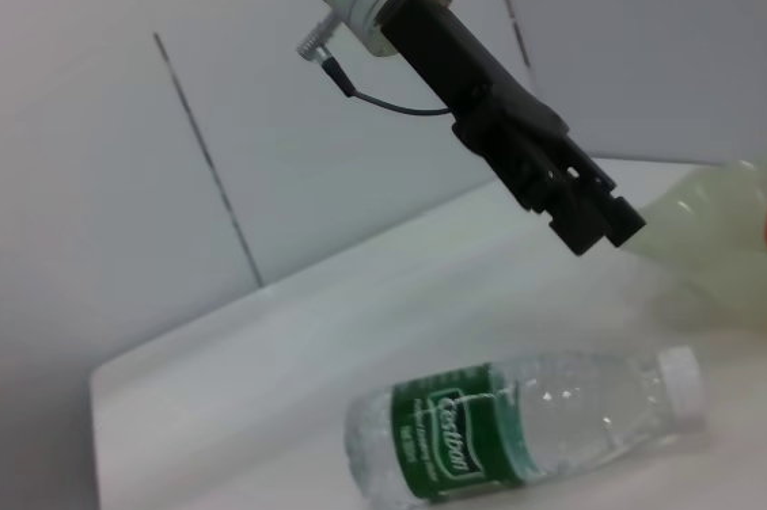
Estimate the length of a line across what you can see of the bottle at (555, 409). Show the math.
Physical span ≈ 17.9 cm
Edges: (349, 465), (698, 371)
Span in pixels = √((698 - 349)² + (465 - 371)²) = 361 px
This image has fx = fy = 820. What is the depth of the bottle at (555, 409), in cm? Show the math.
Distance from the camera = focal length · physical span / span in pixels = 820 · 17.9 / 361 = 40.7 cm
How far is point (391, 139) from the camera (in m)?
0.96
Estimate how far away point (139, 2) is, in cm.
85.0
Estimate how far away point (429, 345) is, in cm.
61.9
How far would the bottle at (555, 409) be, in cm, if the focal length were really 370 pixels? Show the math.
Distance from the camera = focal length · physical span / span in pixels = 370 · 17.9 / 361 = 18.3 cm
